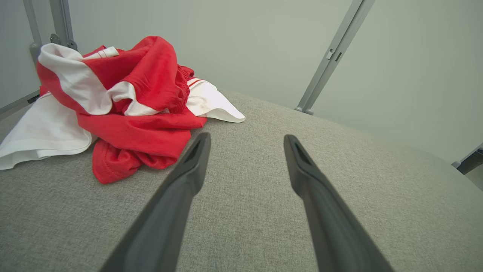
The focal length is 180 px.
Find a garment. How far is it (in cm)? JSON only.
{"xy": [123, 88], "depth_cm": 18.9}
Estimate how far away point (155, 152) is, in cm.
19.1
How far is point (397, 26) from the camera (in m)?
0.594
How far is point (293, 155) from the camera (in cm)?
8.5
